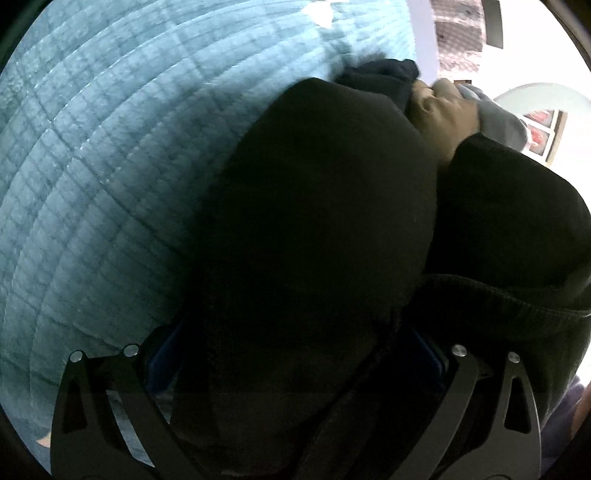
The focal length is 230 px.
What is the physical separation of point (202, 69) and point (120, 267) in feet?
0.329

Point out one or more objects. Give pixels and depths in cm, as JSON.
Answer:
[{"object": "black garment", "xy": [314, 222], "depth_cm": 7.9}, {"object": "tan garment", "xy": [443, 115], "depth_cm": 16.3}, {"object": "quilted teal bedspread", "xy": [111, 166], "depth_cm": 6.5}]

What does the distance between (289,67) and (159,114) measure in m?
0.097

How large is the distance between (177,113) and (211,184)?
1.66 inches

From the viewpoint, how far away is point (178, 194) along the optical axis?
9.7 centimetres

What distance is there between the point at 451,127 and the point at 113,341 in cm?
30.9

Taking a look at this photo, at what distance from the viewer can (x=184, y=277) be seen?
0.374ft

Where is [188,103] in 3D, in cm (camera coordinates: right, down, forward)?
(-5.0, -6.2, 8.3)

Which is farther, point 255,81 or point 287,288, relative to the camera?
point 255,81

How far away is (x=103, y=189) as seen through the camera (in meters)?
0.065

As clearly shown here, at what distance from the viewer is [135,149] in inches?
2.81

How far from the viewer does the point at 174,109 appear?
0.258 ft

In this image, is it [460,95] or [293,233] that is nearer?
[293,233]

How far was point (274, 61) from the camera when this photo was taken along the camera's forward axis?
0.363ft

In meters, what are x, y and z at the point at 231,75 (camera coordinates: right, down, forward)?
(-0.034, -0.085, 0.093)

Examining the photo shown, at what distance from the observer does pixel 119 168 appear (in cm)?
6.8

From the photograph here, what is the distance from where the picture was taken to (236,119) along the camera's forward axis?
10.8cm

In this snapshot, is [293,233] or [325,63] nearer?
[293,233]
